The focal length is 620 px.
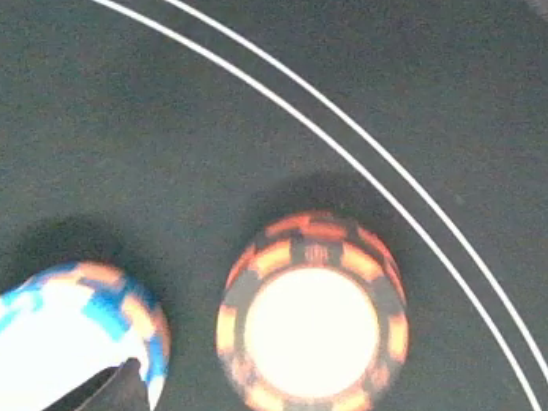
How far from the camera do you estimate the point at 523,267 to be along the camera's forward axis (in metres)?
0.14

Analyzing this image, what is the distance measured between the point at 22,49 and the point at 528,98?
0.370ft

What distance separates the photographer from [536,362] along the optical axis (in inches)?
5.69

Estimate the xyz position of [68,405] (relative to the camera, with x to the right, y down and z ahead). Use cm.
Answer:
(-2.5, 2.4, 7.9)

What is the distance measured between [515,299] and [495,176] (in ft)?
0.10

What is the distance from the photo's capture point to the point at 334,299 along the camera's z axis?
0.424 feet

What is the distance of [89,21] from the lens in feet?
0.45

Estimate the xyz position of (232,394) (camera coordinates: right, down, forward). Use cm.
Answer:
(-0.9, 4.5, 15.0)

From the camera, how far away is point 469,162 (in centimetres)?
13.7

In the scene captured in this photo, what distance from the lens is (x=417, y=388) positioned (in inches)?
5.80

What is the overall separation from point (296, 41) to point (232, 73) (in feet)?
0.05

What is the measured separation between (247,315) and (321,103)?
0.159 feet

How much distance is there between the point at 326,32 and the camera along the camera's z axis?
134 millimetres

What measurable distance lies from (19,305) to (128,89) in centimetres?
5.1

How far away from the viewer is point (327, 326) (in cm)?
13.0

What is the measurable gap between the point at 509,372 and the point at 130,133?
0.344 feet

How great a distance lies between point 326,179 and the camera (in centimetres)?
14.0

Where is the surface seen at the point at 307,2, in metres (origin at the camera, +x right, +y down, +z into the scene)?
(0.007, -0.044, 0.134)
